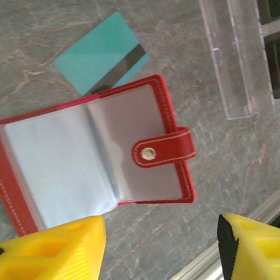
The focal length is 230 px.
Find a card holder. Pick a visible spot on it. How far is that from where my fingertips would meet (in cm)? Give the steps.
Where the fingertips would meet: at (161, 225), depth ≈ 9.4 cm
Card holder: at (91, 163), depth ≈ 19.1 cm
Forward = object depth - fingertip depth = 19.1 - 9.4 = 9.7 cm
Right of the fingertips ≈ -5.7 cm
Down from the fingertips ≈ -1.6 cm
Total distance = √(forward² + right² + down²) = √(9.7² + (-5.7)² + (-1.6)²) = 11.4 cm
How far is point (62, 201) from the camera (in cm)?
17.8
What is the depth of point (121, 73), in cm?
22.2
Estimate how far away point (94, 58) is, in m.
0.20
